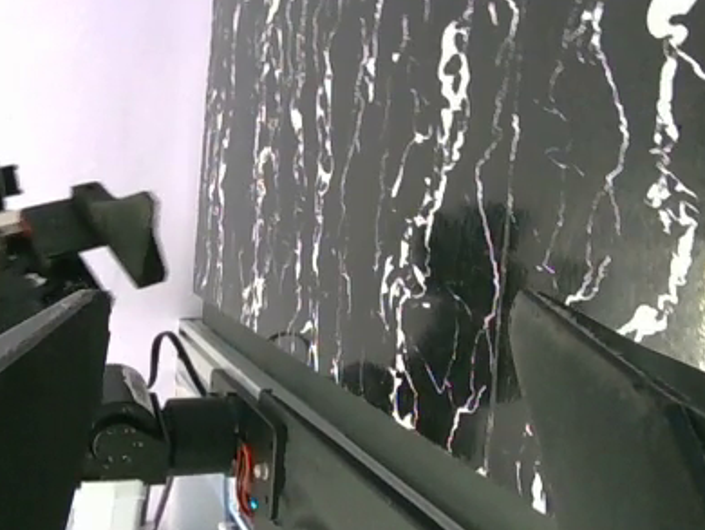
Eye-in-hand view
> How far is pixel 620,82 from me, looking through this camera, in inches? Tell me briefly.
The camera sees pixel 620,82 at a depth of 9.6 inches.
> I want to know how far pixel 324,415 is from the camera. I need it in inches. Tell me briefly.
Pixel 324,415 appears at a camera distance of 18.7 inches.
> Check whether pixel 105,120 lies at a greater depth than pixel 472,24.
Yes
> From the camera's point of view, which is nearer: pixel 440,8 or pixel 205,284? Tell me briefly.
For pixel 440,8 versus pixel 205,284, closer to the camera is pixel 440,8.
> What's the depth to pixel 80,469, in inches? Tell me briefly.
Along the camera's viewing axis, pixel 80,469 is 5.3 inches out.
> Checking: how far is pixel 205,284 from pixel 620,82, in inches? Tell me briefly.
The straight-line distance between pixel 205,284 and pixel 620,82 is 23.8 inches.
